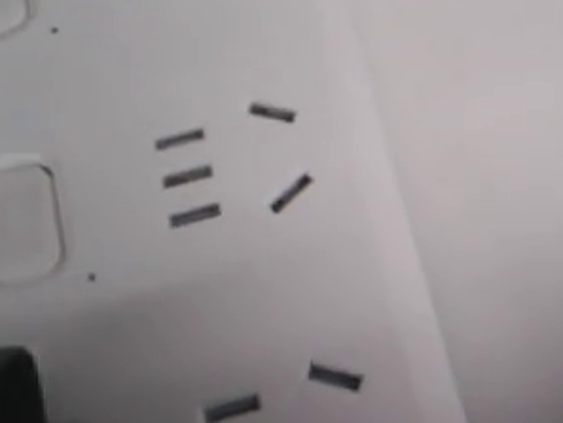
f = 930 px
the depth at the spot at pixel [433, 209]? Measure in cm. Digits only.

14.8

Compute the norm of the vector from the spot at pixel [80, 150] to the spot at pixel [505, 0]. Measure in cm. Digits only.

7.4

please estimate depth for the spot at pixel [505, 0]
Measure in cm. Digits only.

15.7

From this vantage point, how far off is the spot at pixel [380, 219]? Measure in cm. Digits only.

12.6

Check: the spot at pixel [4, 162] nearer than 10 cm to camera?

no

